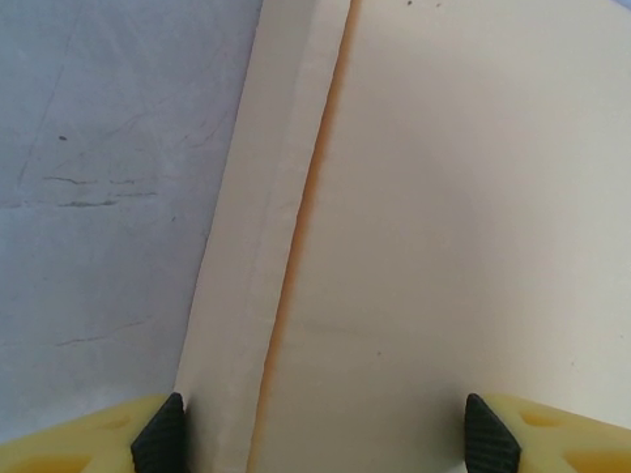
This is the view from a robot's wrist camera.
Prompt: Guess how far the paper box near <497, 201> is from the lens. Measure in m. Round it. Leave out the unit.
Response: 0.09

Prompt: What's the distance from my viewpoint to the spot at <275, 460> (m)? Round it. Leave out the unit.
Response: 0.08

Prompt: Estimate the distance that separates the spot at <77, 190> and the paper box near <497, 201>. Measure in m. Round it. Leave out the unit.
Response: 0.08

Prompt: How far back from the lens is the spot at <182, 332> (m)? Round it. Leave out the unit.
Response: 0.11

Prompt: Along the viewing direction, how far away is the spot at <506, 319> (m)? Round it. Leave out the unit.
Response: 0.10

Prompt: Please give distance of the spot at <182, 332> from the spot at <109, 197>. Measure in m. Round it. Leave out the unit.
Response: 0.03

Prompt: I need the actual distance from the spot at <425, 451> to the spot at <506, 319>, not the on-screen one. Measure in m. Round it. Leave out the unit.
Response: 0.03

